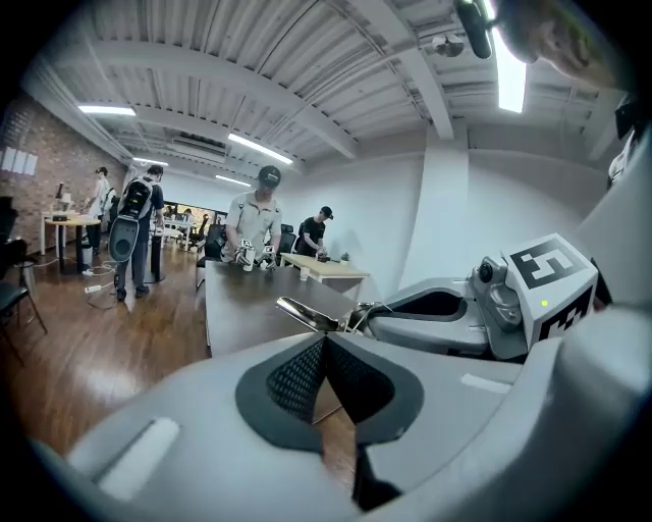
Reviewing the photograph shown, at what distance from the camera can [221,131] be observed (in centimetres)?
228.6

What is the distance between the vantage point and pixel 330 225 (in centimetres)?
294.7

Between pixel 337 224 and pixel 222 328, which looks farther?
pixel 337 224

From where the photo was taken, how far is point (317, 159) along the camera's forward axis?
3.375 metres

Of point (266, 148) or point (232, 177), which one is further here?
point (232, 177)

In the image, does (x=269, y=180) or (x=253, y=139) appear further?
(x=253, y=139)

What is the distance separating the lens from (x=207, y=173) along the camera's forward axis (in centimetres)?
411.9

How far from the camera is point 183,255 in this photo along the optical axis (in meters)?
3.055

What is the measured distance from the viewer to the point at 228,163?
3.922 meters

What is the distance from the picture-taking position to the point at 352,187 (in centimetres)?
260.4

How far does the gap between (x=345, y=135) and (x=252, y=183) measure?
423.4 centimetres

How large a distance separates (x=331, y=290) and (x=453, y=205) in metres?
1.569

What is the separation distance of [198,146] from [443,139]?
4939 millimetres

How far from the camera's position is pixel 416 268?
1600 mm

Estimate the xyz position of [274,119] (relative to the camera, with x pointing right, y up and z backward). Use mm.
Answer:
(-906, 2458, -2126)

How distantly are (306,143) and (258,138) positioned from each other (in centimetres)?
112.4

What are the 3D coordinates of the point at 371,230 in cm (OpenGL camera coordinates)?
(70.7, 40.7, -229.5)

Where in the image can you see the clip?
(305, 314)
